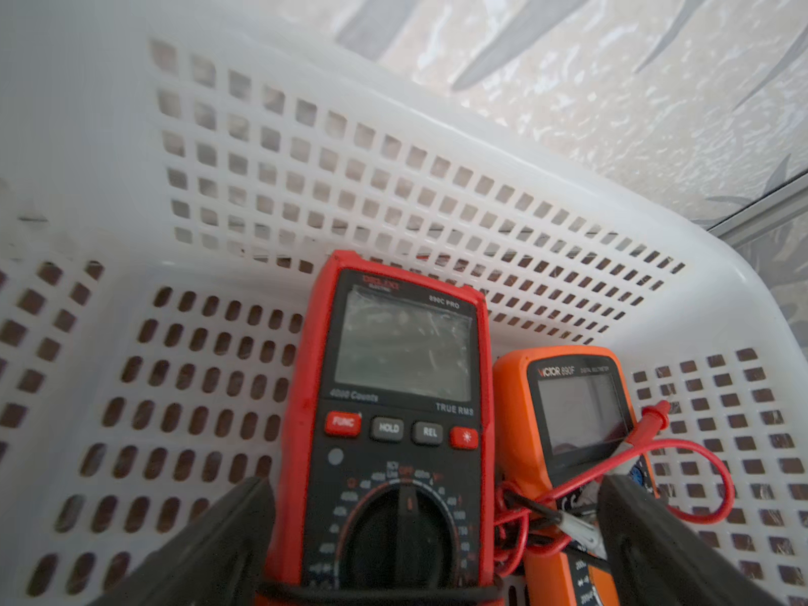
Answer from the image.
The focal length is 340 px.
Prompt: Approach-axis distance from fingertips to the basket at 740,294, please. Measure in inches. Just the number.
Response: 4.2

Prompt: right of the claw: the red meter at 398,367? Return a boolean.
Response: false

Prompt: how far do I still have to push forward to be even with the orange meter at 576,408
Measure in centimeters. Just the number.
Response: 6.7

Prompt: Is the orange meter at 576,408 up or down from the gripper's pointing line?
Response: down

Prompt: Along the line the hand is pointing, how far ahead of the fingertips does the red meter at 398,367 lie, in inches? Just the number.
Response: 1.8

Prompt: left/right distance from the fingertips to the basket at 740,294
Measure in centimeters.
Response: right 16.9

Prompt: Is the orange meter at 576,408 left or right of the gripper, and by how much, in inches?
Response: right 2.8

